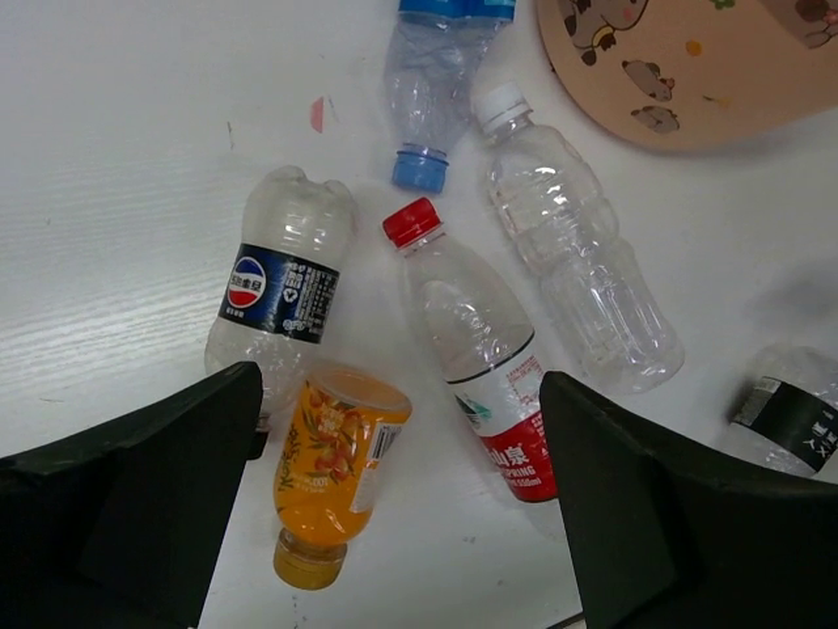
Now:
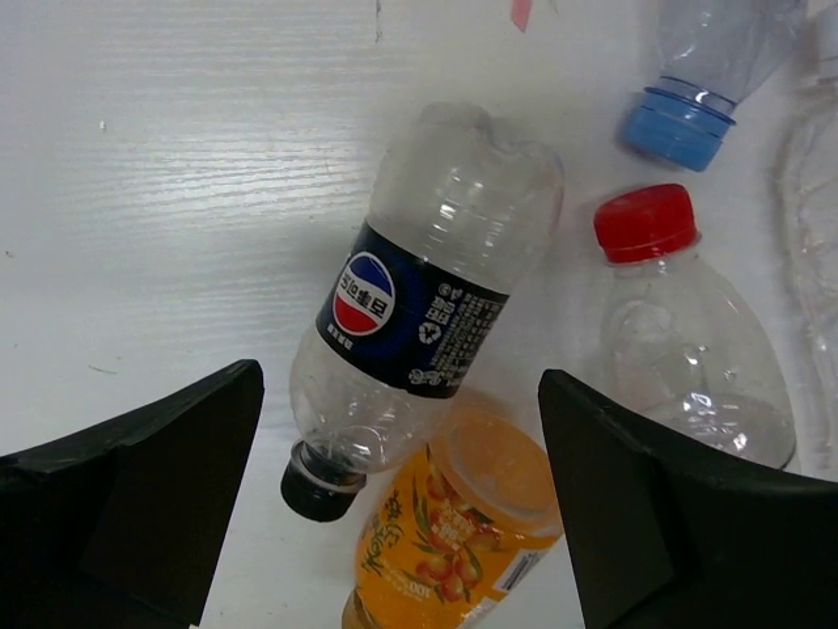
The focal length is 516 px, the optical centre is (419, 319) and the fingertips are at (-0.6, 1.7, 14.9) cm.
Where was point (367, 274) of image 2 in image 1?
[246, 268]
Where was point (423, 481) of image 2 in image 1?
[307, 401]
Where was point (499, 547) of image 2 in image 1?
[363, 423]
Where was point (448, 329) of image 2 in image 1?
[301, 291]
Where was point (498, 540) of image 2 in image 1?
[361, 418]
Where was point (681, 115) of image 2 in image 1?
[418, 163]
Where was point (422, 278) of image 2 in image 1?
[279, 261]
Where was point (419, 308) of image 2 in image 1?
[281, 280]
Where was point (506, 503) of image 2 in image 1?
[363, 400]
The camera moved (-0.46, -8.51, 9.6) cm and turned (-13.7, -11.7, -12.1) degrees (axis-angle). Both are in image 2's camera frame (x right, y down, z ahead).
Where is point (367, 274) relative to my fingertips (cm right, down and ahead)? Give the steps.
Same point in image 1: (246, 268)
Lens distortion: small
With the camera's turn undone = (246, 268) rotated by (13.7, 11.7, 12.1) degrees = (378, 118)
Parallax in y = 118 - 274 = -156 px
Pixels from centre = 118 - 319 = -201 px
Depth = (focal length * move down - pixels from centre * move ahead) / parallax = (516 * (-8.51) - (-201) * 9.6) / (-156) = (-4391.16 - (-1929.6)) / (-156) = -2461.56 / (-156) = 15.8 cm
Right of the camera = (x - centre x) * depth / focal length = (367 - 419) * 15.8 / 516 = -1.6 cm
Down from the camera = (y - centre y) * depth / focal length = (274 - 319) * 15.8 / 516 = -1.4 cm
From the fingertips = (right, down, depth) - fingertips = (-1.6, -1.4, 15.8) - (-0.6, 1.7, 14.9) = (-1.0, -3.1, 0.9) cm
Is that point where the fingertips would close? no
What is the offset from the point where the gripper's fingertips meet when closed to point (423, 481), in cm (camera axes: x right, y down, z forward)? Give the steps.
Same point in image 1: (307, 401)
Lens distortion: small
With the camera's turn undone = (307, 401) rotated by (13.7, 11.7, 12.1) degrees = (413, 263)
Parallax in y = 263 - 481 = -218 px
Pixels from centre = 263 - 319 = -56 px
Depth = (focal length * move down - pixels from centre * move ahead) / parallax = (516 * (-8.51) - (-56) * 9.6) / (-218) = (-4391.16 - (-537.6)) / (-218) = -3853.56 / (-218) = 17.7 cm
Right of the camera = (x - centre x) * depth / focal length = (423 - 419) * 17.7 / 516 = 0.1 cm
Down from the camera = (y - centre y) * depth / focal length = (481 - 319) * 17.7 / 516 = 5.6 cm
From the fingertips = (right, down, depth) - fingertips = (0.1, 5.6, 17.7) - (-0.6, 1.7, 14.9) = (0.7, 3.9, 2.8) cm
Is that point where the fingertips would close? no
